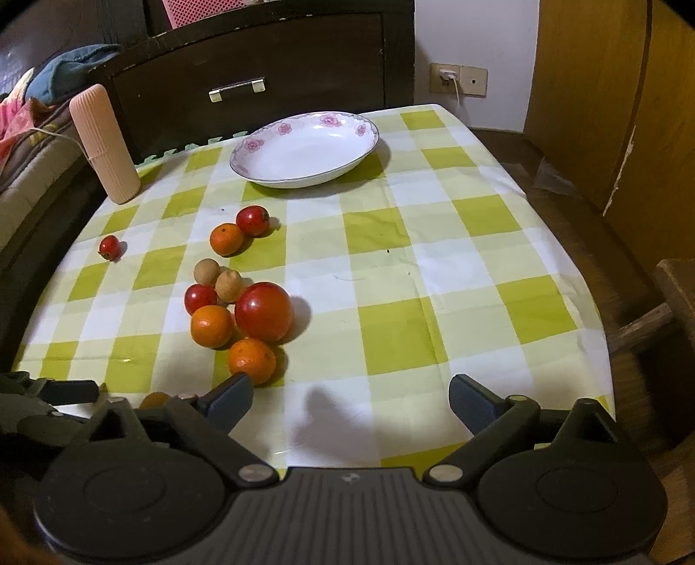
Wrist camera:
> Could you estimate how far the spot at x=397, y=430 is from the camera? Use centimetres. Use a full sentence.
The spot at x=397, y=430 sits 18.5 centimetres from the camera.
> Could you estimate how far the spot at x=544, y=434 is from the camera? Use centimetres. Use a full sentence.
The z-distance from the camera to the spot at x=544, y=434 is 7.7 centimetres.
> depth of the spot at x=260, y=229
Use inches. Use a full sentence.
Seen from the camera, the spot at x=260, y=229 lies at a depth of 11.7 inches.
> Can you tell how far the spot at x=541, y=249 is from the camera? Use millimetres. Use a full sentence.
Along the camera's viewing axis, the spot at x=541, y=249 is 256 millimetres out.
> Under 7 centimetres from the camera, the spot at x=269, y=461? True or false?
false
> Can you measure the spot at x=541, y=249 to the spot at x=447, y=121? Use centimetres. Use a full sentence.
The straight-line distance between the spot at x=541, y=249 and the spot at x=447, y=121 is 26.9 centimetres.
